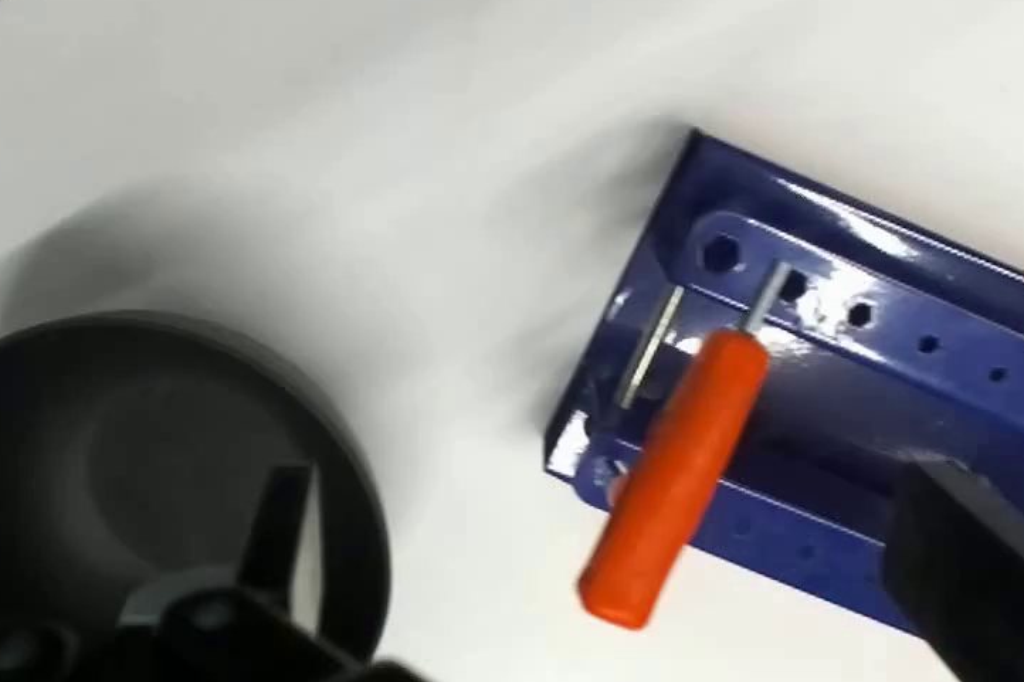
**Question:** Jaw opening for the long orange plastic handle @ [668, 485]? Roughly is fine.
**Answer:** about 2cm

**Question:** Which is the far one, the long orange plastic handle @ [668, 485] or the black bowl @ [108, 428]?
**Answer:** the black bowl

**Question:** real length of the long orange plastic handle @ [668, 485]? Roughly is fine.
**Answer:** about 9cm

